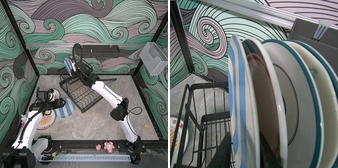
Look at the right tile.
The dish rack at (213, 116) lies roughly 0.317m from the fingertips.
